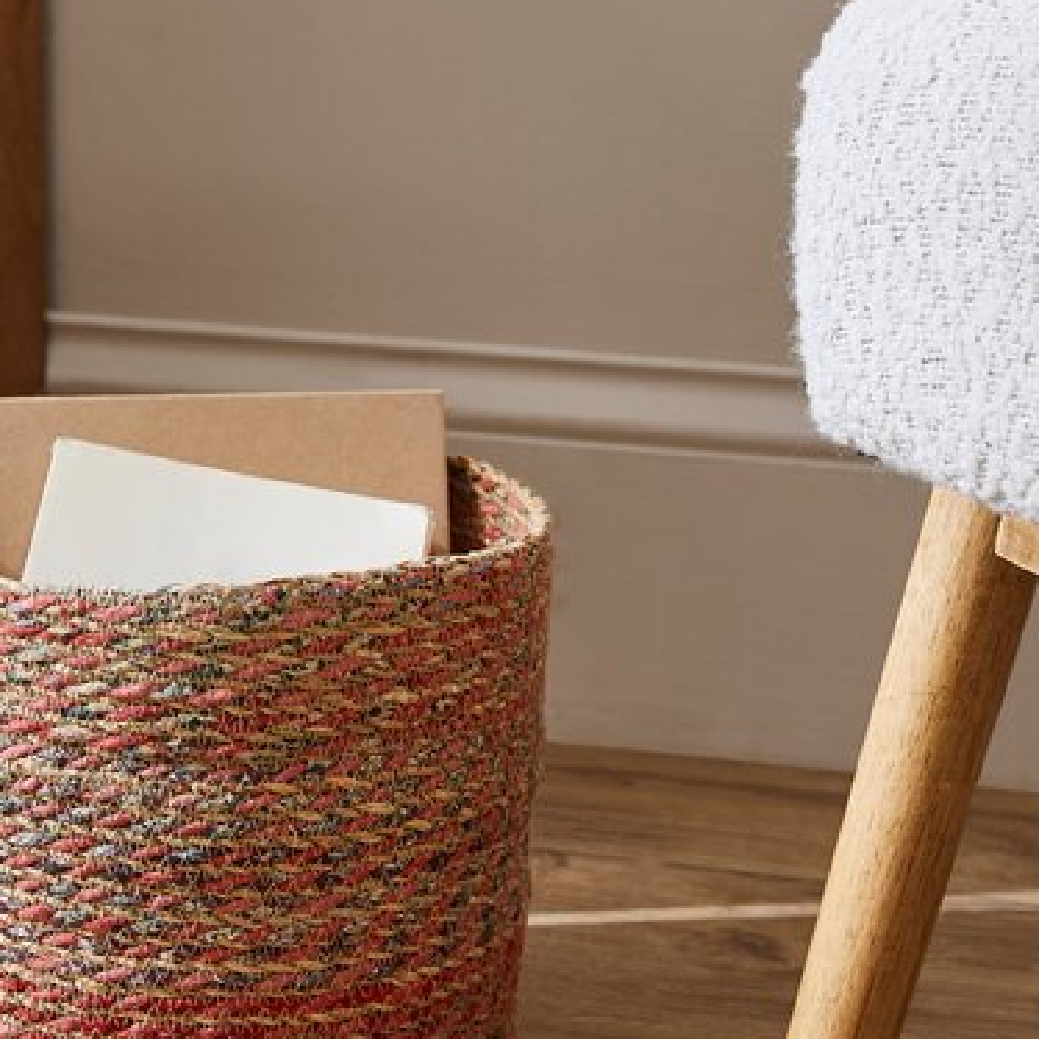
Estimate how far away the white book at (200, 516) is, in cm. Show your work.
Opposite edges: (42, 485), (427, 557)
Physical size ≈ 15.7 cm
Size in pixels = sqrt((427 - 42)^2 + (557 - 485)^2) = 392 px
Focal length ≈ 5240 px
Distance from the camera = focal length * physical size / size in pixels = 5240 * 15.7 / 392 = 209.9 cm
